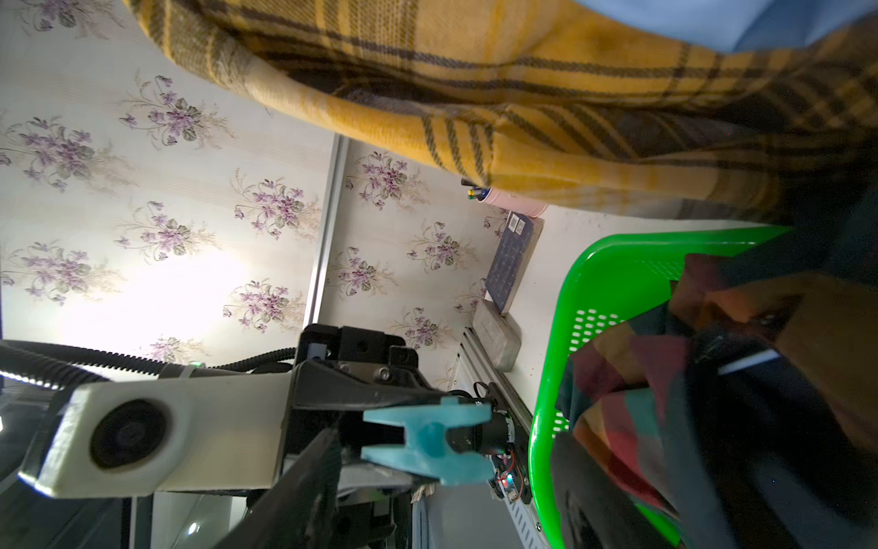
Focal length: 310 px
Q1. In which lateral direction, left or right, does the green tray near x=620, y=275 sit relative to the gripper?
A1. right

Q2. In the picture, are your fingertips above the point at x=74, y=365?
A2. no

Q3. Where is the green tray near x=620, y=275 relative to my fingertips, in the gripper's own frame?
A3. right: 17.4 centimeters, down: 5.1 centimeters, forward: 21.2 centimeters

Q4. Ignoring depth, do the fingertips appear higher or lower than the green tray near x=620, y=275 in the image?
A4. lower

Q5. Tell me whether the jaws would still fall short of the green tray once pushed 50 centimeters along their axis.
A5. no

